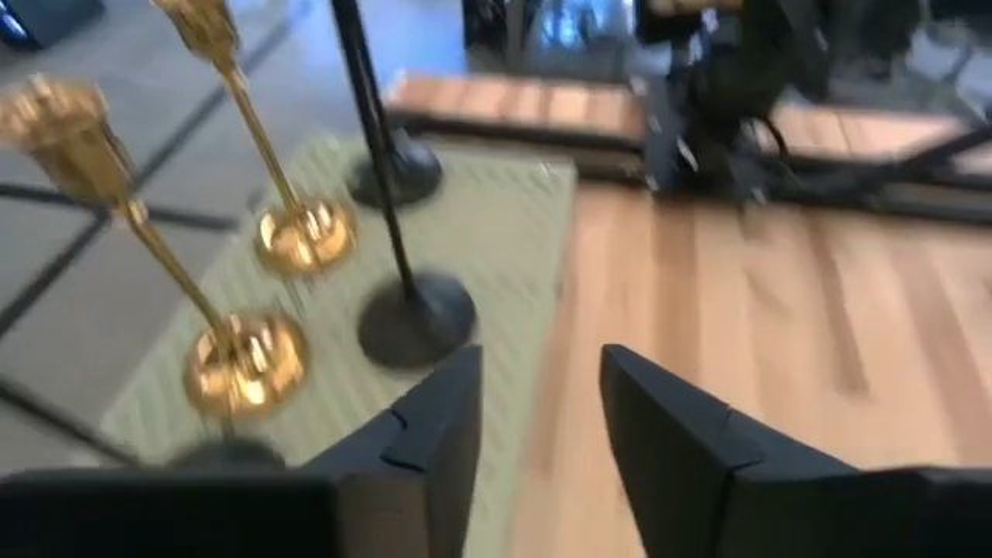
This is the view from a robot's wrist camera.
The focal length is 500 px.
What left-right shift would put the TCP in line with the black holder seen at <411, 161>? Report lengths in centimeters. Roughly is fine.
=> Maybe 7cm to the left.
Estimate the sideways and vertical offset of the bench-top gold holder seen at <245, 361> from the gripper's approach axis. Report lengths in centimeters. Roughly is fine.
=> Shift 14cm to the left and 7cm down.
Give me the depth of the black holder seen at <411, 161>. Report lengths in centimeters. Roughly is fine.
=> 35cm from the camera.
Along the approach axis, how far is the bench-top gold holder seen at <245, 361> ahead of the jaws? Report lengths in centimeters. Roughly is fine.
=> 13cm more.
